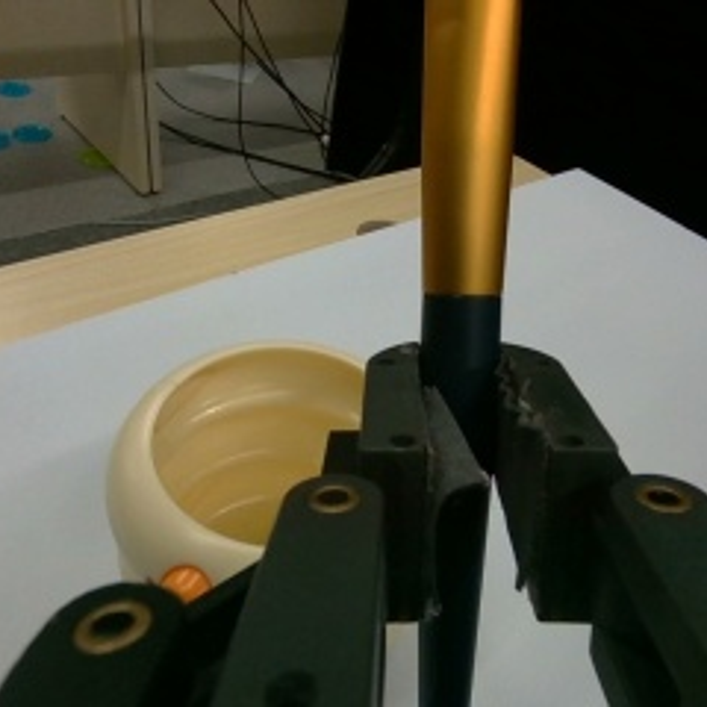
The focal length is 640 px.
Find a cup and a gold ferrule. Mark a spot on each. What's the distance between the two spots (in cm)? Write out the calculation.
Cup: at (222, 440), depth ~ 23.8 cm
Gold ferrule: at (455, 166), depth ~ 8.7 cm
Offset in the image plane ~ 9.5 cm
Depth offset = 23.8 - 8.7 = 15.1 cm
Straight-line distance = sqrt(offset in the image plane**2 + depth offset**2) = sqrt(9.5**2 + 15.1**2) = 17.8 cm
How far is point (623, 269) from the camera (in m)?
0.515
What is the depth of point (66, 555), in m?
0.252
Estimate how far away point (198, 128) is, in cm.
208.2
